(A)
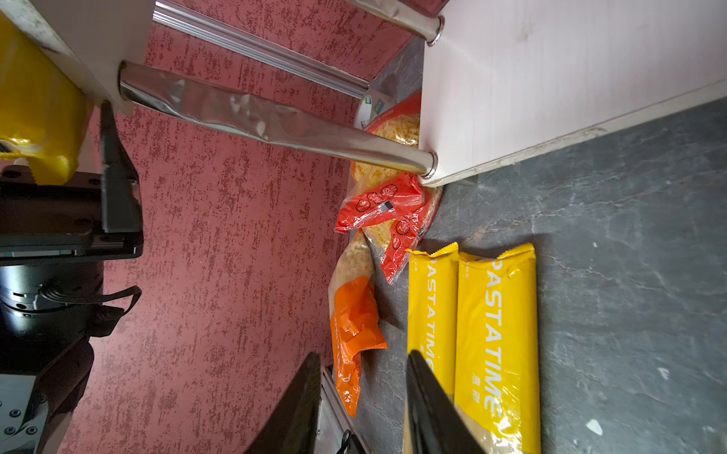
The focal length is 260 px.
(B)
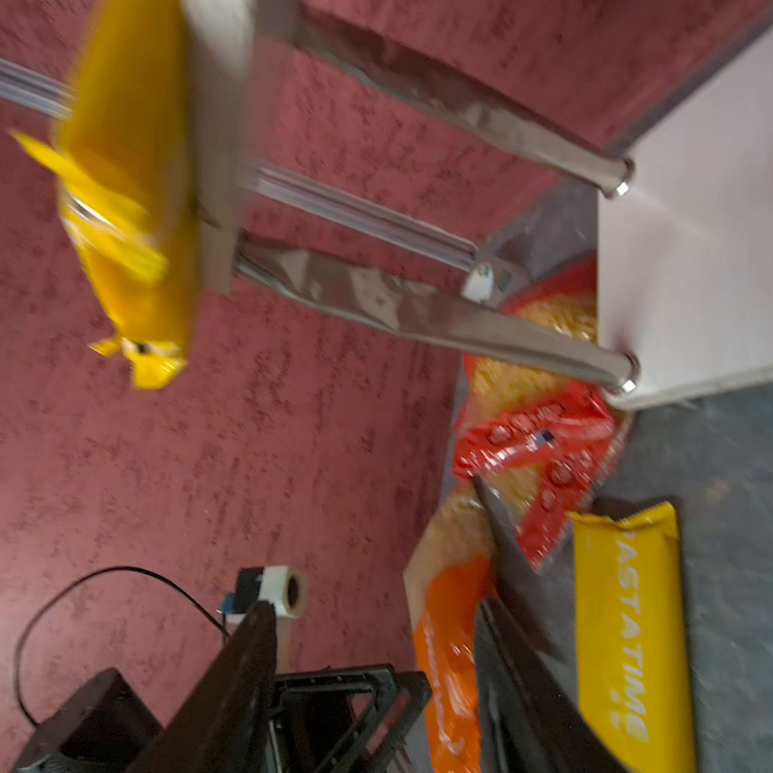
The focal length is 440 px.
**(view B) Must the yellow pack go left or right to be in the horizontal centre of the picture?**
left

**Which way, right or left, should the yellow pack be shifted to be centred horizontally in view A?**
left

